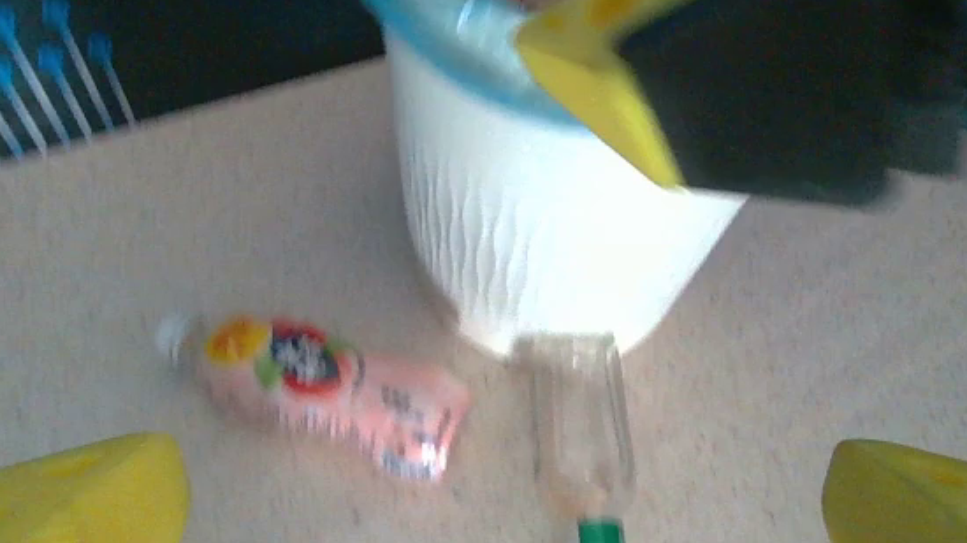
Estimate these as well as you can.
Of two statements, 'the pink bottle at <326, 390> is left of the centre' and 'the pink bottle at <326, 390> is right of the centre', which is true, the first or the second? The first.
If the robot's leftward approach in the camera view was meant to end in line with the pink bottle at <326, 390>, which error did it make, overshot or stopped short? Stopped short.
